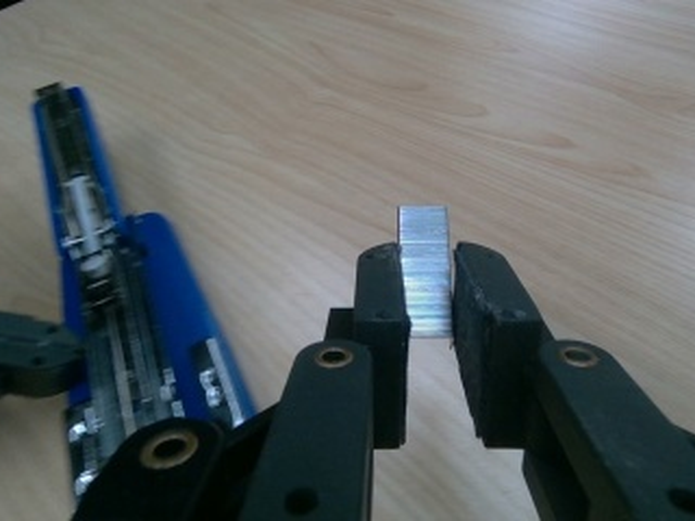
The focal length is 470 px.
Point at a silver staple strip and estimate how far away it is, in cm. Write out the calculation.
Position in the image: (420, 222)
Edge pixels: (422, 208), (428, 338)
Apparent span = sqrt((428 - 422)^2 + (338 - 208)^2) = 130 px
Real span ≈ 2.7 cm
Depth = focal length * real span / apparent span = 470 * 2.7 / 130 = 9.8 cm
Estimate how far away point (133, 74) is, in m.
0.32
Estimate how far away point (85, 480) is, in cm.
14.0
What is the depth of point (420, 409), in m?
0.16
